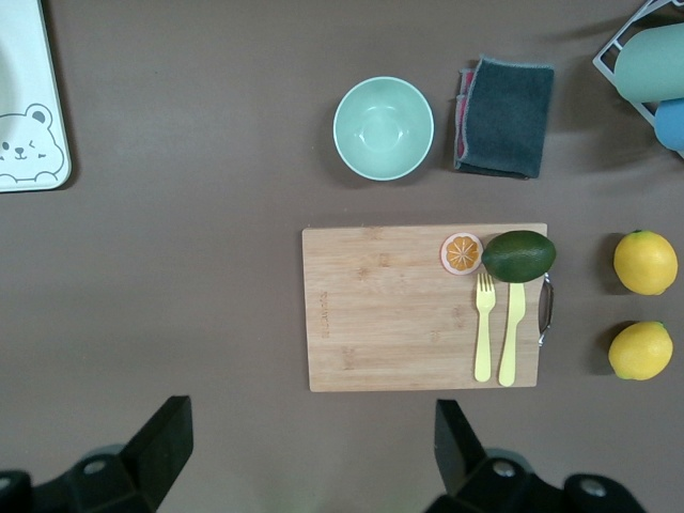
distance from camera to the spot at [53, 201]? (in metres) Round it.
The depth is 0.57 m.
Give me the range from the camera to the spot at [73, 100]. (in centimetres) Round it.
That's 54 cm.
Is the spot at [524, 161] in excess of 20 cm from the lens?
Yes
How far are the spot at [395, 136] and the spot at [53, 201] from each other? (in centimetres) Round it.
Around 48 cm, point to point.
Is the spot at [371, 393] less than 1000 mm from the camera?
Yes
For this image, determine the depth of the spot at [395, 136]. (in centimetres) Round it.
Its depth is about 53 cm.
